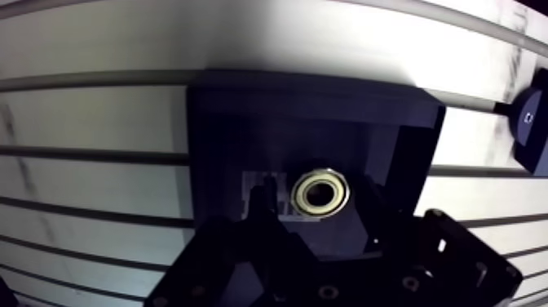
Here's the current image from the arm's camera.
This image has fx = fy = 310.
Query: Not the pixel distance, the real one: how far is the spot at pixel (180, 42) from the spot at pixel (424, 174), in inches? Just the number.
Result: 5.8
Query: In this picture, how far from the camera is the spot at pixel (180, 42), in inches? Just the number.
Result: 5.9
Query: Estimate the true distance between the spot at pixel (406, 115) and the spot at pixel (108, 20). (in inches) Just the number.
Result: 6.4
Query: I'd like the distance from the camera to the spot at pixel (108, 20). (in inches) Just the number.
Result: 5.6
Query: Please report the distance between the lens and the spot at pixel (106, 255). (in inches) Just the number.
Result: 8.8
